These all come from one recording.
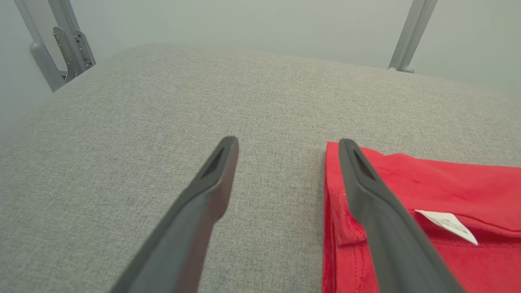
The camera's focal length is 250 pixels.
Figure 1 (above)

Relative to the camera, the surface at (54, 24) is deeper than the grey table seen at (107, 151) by 46 cm.
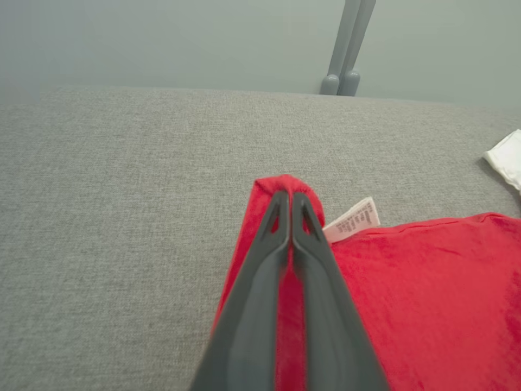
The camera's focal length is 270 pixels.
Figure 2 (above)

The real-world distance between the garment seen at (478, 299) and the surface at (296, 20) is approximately 50 cm.
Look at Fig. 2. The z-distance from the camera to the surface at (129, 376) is 11 cm.
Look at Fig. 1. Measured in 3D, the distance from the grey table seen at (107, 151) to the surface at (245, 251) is 16 cm.
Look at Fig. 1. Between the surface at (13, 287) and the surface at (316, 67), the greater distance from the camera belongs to the surface at (316, 67).
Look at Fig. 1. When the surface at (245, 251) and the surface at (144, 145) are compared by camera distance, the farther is the surface at (144, 145).
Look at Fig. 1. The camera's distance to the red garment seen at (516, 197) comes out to 18 cm.
